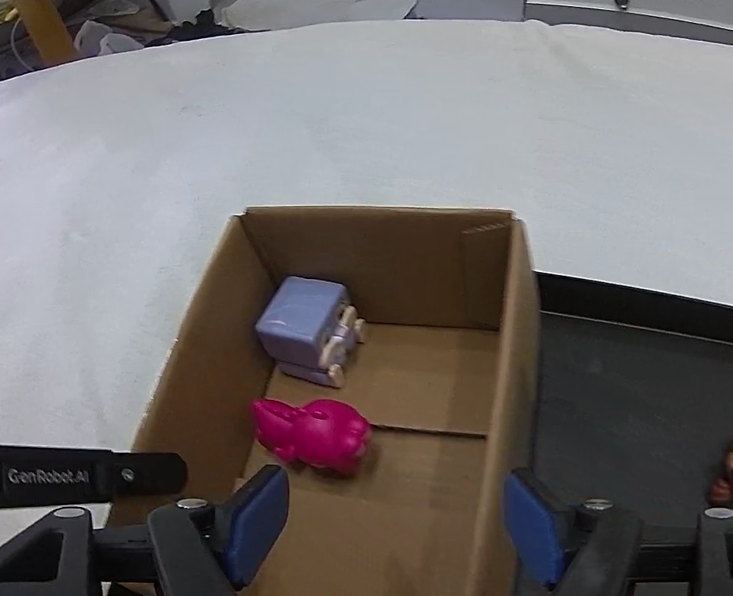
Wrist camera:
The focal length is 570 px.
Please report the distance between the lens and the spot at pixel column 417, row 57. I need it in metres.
0.559 m

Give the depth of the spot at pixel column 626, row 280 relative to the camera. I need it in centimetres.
35.3 cm

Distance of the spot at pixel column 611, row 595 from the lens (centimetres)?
6.1 cm

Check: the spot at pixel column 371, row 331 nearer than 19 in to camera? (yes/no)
yes

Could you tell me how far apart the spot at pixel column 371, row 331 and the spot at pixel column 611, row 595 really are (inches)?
11.1 in

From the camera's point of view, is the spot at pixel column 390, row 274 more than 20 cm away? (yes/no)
yes

